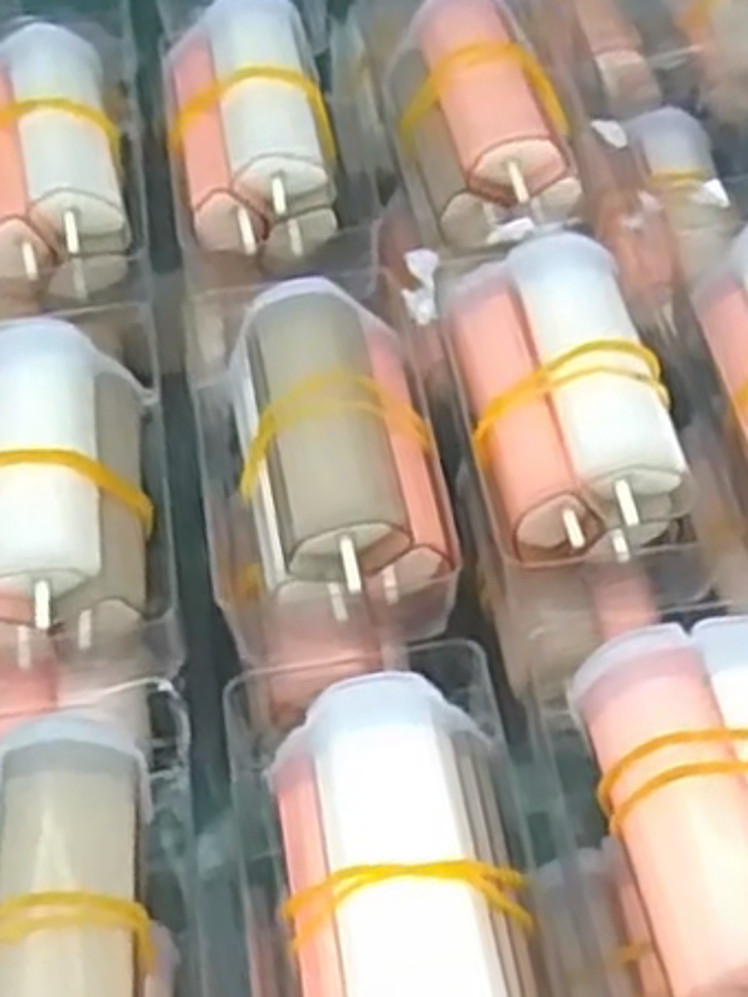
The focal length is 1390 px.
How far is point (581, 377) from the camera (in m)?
0.261
